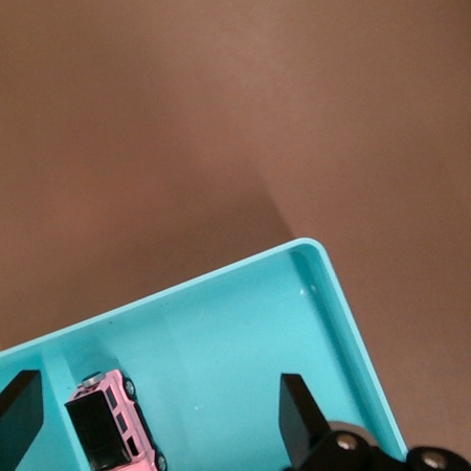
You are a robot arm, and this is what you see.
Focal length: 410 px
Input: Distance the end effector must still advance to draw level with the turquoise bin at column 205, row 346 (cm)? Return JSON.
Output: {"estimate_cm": 22.6}
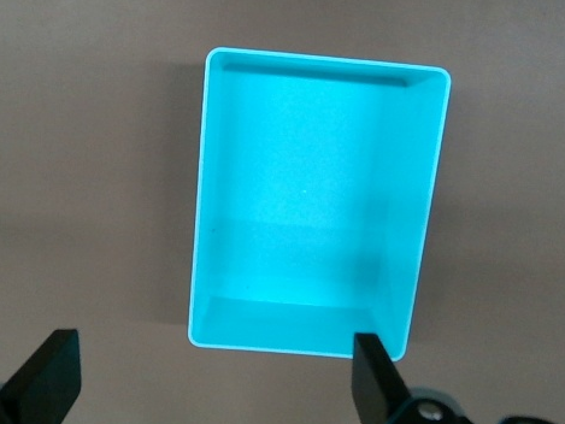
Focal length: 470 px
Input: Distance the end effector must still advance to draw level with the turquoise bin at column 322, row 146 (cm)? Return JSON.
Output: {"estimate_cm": 41.3}
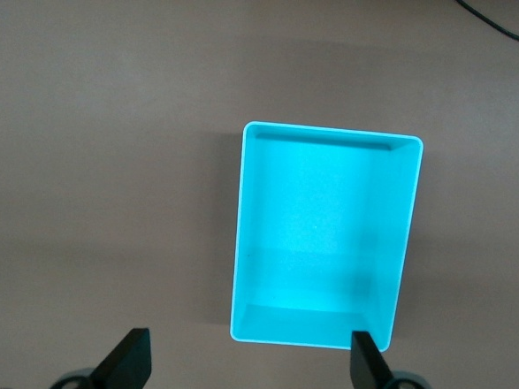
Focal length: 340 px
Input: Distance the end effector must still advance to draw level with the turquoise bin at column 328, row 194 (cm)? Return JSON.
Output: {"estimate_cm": 41.3}
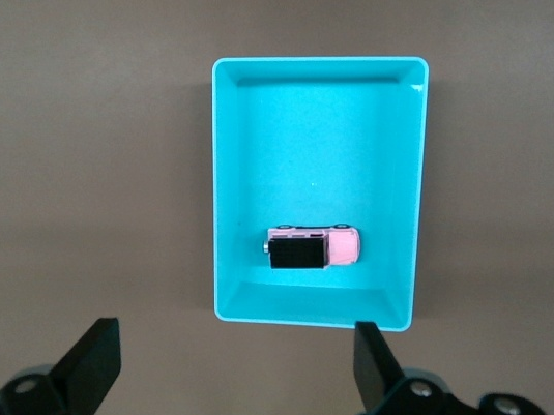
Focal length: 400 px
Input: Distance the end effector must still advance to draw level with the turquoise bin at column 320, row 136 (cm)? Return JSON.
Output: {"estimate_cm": 40.5}
